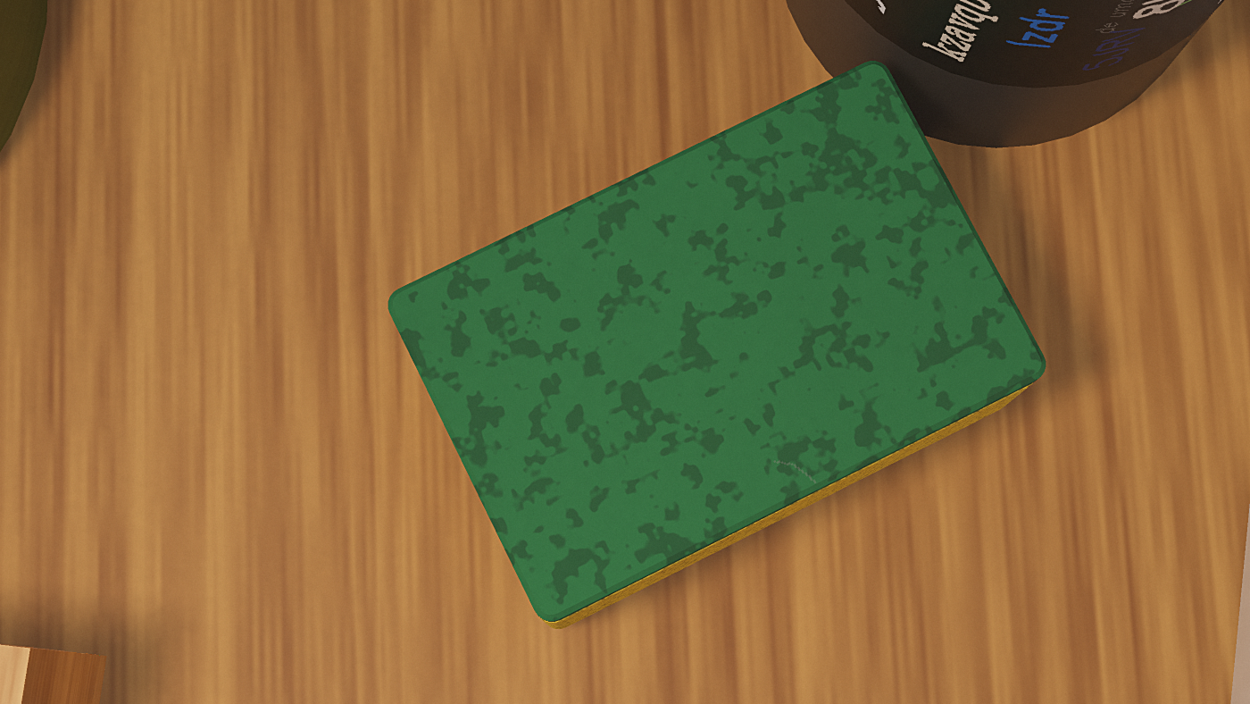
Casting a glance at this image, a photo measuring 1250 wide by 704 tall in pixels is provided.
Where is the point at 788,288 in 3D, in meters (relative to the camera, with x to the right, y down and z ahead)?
(0.029, -0.011, 0.360)

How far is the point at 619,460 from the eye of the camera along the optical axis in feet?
1.163

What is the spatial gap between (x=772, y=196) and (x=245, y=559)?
0.124 metres

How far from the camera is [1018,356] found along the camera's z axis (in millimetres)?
357

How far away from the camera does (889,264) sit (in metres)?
0.360

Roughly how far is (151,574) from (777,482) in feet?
0.410

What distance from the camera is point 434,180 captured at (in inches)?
15.89

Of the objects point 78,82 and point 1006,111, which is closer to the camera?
point 1006,111

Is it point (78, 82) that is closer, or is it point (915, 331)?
point (915, 331)

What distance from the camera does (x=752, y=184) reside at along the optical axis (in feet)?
1.191

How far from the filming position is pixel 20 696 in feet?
1.106

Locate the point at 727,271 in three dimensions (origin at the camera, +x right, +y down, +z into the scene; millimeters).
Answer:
(18, -14, 360)

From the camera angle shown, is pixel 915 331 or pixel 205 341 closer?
pixel 915 331

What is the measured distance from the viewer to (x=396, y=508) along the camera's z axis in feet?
1.288

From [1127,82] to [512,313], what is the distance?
0.123m

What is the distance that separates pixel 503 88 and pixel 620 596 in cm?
10.6

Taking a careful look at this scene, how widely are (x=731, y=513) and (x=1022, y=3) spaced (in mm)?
99

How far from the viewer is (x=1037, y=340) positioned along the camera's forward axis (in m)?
0.398

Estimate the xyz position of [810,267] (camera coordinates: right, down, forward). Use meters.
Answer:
(0.033, -0.015, 0.360)

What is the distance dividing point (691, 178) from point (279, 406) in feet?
0.313

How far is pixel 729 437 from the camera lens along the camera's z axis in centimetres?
35.5
